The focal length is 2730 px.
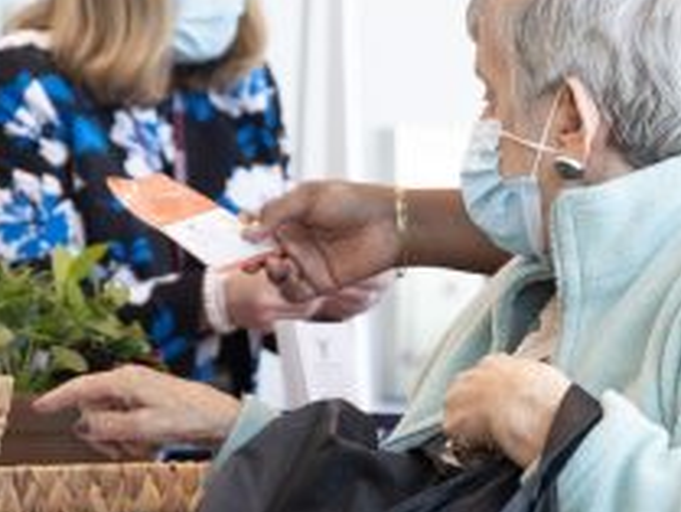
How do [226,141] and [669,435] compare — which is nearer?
[669,435]

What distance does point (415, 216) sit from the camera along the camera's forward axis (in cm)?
255

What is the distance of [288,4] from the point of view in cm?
608

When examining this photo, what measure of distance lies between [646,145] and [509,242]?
16 centimetres

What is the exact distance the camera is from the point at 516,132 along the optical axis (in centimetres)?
208

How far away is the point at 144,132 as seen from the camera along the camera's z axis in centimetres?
386

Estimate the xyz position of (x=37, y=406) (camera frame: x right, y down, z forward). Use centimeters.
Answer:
(-28, 14, 253)

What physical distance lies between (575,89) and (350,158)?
3364 millimetres

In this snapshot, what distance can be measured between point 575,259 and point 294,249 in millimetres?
636

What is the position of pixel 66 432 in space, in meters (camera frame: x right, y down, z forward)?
(-0.26, 0.17, 2.62)

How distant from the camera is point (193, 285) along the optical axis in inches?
138

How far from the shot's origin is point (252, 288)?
2.74 m

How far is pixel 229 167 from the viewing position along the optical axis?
13.0ft

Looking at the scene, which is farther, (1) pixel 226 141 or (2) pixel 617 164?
(1) pixel 226 141

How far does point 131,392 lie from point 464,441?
0.66m

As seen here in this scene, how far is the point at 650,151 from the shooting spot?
2.03 m

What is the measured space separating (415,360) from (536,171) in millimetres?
4418

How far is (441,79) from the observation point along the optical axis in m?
6.55

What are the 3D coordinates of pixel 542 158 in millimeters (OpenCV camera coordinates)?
(151, -73, 2056)

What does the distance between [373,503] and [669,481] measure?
9.0 inches

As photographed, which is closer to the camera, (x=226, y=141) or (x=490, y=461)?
(x=490, y=461)
